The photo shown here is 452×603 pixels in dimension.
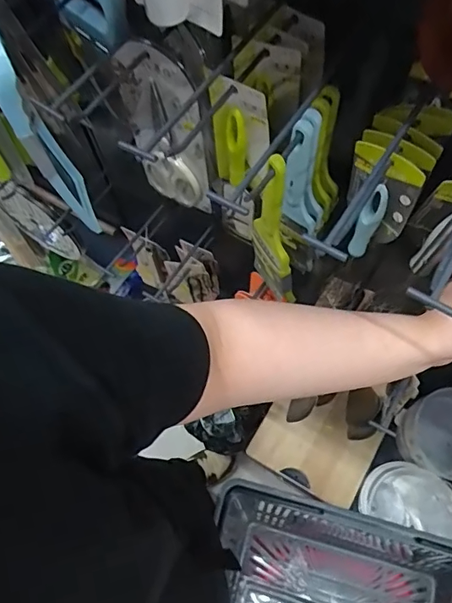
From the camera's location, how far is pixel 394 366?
46.7 cm

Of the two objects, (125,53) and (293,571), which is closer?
(125,53)

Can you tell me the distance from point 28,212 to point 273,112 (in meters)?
0.564

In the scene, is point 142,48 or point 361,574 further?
point 361,574

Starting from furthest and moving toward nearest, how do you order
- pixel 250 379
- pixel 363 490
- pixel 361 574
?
1. pixel 363 490
2. pixel 361 574
3. pixel 250 379

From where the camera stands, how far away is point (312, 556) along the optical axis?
91.9 cm

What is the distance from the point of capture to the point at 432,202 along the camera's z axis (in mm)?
479

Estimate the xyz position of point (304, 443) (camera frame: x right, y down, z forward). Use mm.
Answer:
(218, 394, 1313)

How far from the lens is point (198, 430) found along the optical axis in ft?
4.282

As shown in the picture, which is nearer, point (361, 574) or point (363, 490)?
point (361, 574)

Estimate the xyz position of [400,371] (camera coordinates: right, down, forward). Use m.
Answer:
(0.174, 0.071, 0.477)

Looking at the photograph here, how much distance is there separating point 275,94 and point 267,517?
695 millimetres

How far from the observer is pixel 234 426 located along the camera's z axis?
50.82 inches

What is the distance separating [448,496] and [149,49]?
1130 millimetres

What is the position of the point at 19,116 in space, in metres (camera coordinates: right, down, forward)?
(-0.231, -0.206, 0.554)

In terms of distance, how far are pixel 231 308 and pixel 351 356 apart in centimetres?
12.1

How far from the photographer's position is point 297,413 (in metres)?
0.995

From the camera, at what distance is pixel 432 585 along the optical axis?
34.49 inches

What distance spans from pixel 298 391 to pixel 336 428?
93.4 centimetres

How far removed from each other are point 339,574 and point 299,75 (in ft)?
2.839

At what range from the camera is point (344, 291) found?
0.750 metres

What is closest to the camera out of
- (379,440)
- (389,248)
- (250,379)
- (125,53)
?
(250,379)

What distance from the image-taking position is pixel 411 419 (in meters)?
1.234
